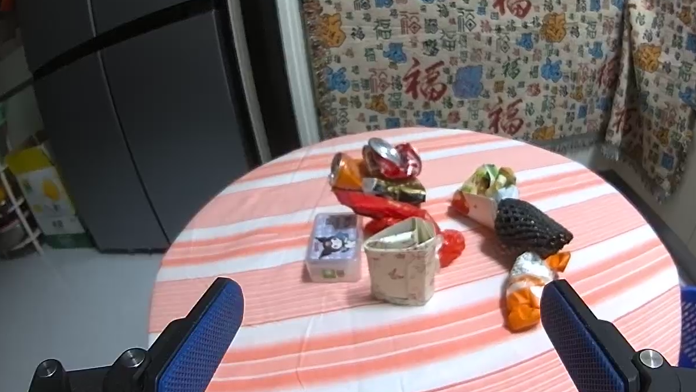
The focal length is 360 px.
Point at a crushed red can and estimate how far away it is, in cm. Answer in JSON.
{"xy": [388, 161], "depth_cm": 50.7}
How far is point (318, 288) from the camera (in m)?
0.383
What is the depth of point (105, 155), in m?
0.899
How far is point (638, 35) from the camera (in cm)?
84.1
